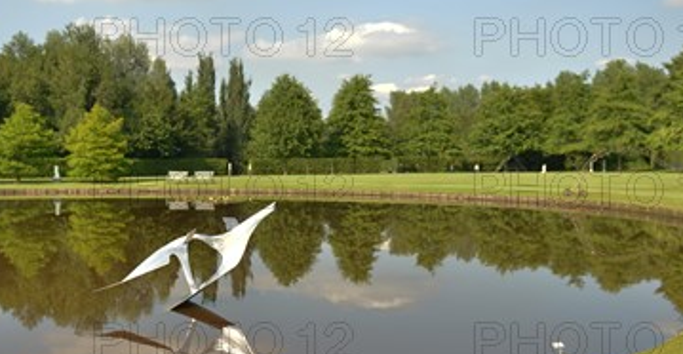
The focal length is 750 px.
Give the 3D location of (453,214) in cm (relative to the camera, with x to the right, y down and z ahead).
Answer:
(555, 184, 3809)

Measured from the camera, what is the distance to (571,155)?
73984 mm

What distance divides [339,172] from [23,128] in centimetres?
2958

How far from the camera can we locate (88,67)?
6639 cm

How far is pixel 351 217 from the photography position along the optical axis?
36.7 meters

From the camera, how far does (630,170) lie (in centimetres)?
6828

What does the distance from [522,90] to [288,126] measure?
2426cm

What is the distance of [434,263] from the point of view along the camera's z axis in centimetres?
2408

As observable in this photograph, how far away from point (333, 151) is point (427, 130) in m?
10.0

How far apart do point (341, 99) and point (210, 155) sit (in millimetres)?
14645

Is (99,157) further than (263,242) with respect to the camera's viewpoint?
Yes

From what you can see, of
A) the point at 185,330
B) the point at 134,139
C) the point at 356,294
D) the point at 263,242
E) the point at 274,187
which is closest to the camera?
the point at 185,330

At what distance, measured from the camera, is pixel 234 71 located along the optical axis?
77.1 m

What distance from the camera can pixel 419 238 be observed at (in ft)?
96.9

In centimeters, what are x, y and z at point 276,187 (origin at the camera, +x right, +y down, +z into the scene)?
(-444, 71, 5103)

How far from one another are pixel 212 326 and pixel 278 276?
20.2 feet

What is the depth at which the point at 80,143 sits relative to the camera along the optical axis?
5377 cm

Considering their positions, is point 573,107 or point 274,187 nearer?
point 274,187

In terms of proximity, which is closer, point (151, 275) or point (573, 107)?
point (151, 275)

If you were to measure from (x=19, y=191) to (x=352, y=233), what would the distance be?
88.5 feet

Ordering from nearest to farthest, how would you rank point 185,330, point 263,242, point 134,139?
point 185,330 → point 263,242 → point 134,139

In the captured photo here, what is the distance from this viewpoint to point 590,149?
69420 millimetres

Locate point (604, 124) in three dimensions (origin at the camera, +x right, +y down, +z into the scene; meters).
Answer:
(22.71, -4.58, 67.20)
